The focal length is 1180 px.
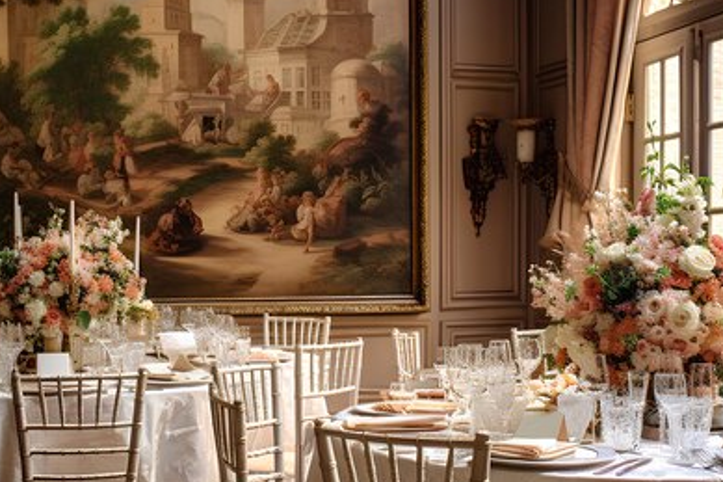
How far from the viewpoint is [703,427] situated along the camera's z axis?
10.2 feet

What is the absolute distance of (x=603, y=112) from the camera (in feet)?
23.9

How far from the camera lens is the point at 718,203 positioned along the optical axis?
6.57 meters

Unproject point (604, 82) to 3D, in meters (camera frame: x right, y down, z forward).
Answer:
(1.49, -0.96, 7.30)

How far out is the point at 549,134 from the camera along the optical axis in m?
8.01

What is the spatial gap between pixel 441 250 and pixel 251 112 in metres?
1.58

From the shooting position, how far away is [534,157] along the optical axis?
8.03 meters

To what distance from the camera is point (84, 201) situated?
764cm

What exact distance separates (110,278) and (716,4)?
363 cm

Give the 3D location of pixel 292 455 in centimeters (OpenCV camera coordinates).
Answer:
(-31, 97, 531)

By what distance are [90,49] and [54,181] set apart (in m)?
0.89

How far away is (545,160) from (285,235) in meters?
1.81

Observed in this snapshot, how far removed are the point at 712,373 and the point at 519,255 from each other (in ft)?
15.9

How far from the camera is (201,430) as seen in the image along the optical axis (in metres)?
4.87

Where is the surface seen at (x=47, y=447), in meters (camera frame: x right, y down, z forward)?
(-1.26, 0.83, 4.71)

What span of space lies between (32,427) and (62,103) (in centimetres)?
391

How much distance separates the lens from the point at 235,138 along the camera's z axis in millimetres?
7809

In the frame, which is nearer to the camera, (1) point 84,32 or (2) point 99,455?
(2) point 99,455

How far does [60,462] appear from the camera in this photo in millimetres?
4755

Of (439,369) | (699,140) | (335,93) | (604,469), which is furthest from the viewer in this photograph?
(335,93)

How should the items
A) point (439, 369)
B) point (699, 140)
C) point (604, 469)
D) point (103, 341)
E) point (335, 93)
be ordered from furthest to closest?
point (335, 93) > point (699, 140) > point (103, 341) > point (439, 369) > point (604, 469)

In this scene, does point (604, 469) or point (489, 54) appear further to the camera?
point (489, 54)
